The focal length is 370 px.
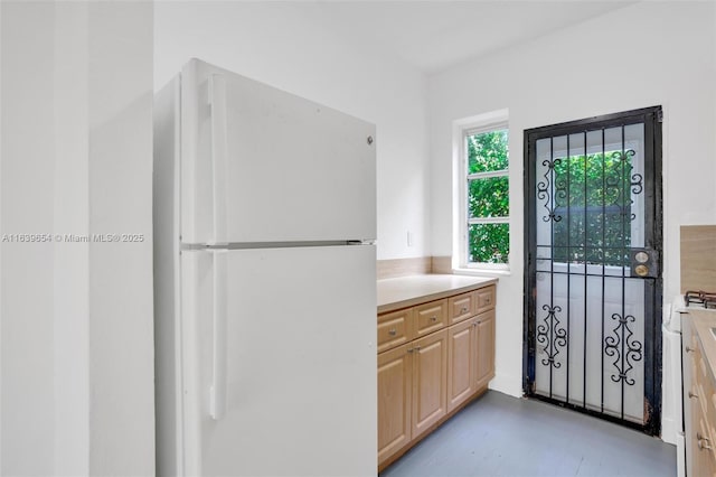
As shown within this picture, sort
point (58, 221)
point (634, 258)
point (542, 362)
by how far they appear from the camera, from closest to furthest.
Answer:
1. point (58, 221)
2. point (634, 258)
3. point (542, 362)

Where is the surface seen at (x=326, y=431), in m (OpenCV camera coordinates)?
(-0.11, 0.65, 1.24)

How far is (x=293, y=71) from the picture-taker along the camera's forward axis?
2.21m

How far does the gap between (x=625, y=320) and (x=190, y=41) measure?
3.04 metres

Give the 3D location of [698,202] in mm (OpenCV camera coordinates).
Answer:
(1989, -212, 2131)

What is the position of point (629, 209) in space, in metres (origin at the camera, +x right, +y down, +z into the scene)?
(1.76, -0.18, 2.36)

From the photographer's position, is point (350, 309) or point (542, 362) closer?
point (350, 309)

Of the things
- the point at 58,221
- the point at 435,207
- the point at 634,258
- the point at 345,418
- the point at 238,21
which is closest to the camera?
the point at 58,221

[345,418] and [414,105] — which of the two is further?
[414,105]

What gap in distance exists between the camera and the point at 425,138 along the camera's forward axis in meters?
3.31

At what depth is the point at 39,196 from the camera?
3.24 feet

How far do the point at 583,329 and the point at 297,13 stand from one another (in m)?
2.83

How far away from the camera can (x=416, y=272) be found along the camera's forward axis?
3180mm

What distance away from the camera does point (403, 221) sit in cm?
303

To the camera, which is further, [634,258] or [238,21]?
[634,258]

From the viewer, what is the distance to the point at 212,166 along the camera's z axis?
0.94 metres

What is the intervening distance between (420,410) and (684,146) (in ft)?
7.23

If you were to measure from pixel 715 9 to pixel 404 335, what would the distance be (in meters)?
2.56

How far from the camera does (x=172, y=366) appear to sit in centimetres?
101

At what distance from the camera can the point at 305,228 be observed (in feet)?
3.79

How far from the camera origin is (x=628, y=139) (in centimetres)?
238

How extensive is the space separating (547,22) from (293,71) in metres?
1.81

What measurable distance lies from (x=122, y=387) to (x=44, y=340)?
29 cm
